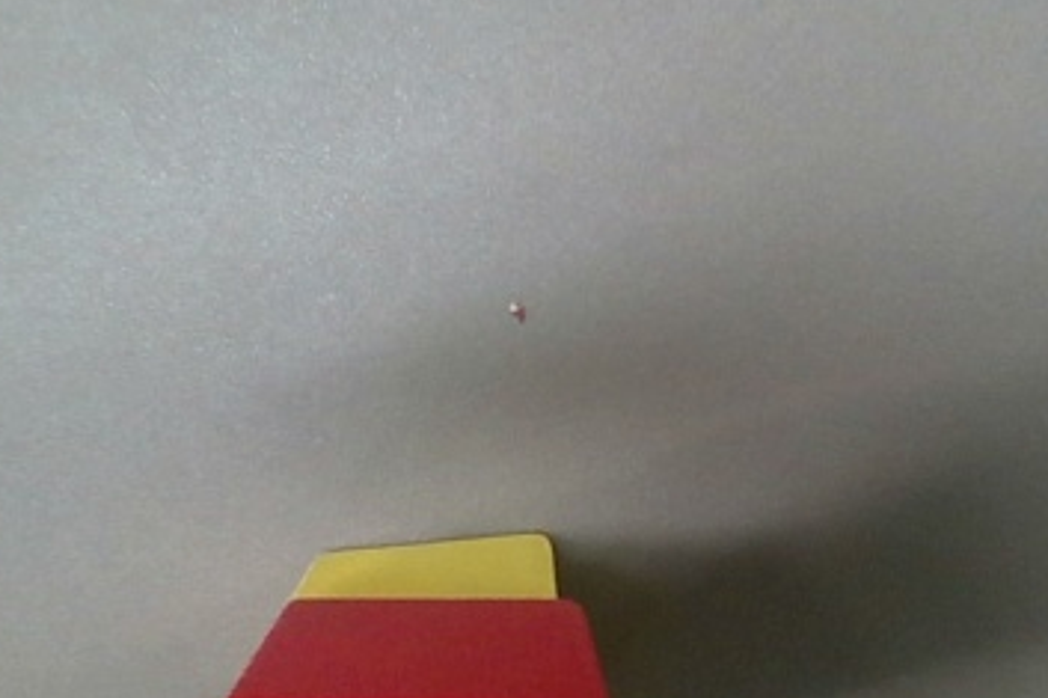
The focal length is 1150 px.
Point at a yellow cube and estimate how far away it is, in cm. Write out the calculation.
Position in the image: (428, 571)
Edges: (309, 568), (553, 565)
Apparent span = √((553 - 309)² + (568 - 565)²) = 244 px
Physical span ≈ 5.0 cm
Depth = focal length × physical span / apparent span = 1150 × 5.0 / 244 = 23.6 cm
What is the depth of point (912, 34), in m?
0.224
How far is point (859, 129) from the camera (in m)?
0.228
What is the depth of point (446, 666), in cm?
16.4
